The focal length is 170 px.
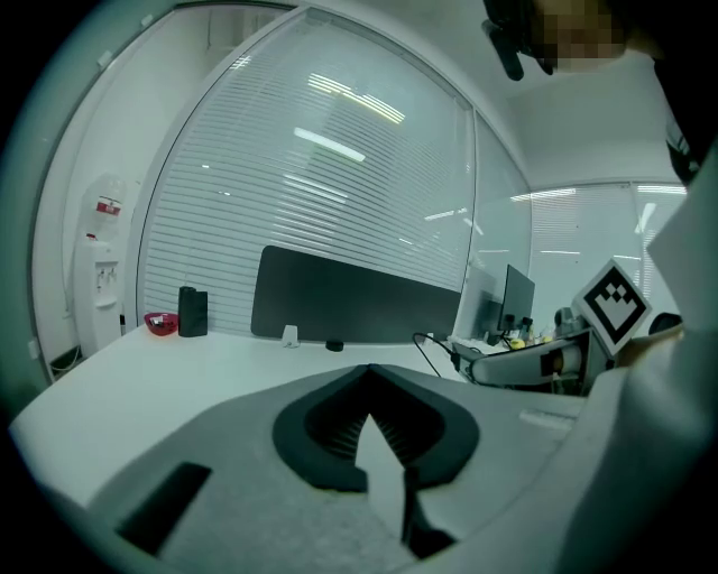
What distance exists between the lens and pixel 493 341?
27.93 inches

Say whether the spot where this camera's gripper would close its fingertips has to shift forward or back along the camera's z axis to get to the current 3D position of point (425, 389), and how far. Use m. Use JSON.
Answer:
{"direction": "back", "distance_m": 0.039}

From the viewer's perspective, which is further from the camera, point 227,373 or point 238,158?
point 238,158

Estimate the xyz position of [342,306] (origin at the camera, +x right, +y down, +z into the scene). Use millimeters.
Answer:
(-58, 68, 487)

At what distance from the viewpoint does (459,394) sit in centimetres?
6.5

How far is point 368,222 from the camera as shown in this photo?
521mm

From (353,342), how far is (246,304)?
1.099 feet

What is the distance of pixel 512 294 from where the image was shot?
2.609 feet

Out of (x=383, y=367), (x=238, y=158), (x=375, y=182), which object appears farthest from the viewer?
(x=375, y=182)

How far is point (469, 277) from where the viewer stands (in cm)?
80.2

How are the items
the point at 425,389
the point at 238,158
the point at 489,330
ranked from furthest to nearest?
the point at 489,330 → the point at 238,158 → the point at 425,389

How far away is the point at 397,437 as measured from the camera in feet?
0.244

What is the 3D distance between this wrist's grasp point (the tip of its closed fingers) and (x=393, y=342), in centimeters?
51.6

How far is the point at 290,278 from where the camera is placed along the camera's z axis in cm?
41.4

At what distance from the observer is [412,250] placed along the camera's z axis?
0.611 metres

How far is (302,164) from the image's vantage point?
0.410m

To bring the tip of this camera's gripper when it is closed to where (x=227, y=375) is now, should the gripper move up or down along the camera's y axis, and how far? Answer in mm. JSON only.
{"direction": "down", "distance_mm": 116}

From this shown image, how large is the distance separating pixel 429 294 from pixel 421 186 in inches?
16.98

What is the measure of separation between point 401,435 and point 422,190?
2.409 ft

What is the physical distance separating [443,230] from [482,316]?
2.133 feet

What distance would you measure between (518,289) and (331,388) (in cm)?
126.3

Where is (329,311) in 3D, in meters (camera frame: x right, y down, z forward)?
(-0.095, 0.079, 0.470)

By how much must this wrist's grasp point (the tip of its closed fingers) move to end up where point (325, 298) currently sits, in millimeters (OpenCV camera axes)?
(-110, -10, 352)

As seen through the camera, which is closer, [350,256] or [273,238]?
[273,238]

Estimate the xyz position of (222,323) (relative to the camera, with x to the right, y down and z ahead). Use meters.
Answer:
(-0.373, 0.107, 0.369)

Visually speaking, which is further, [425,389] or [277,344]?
[277,344]

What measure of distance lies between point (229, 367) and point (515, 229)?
1.877 metres
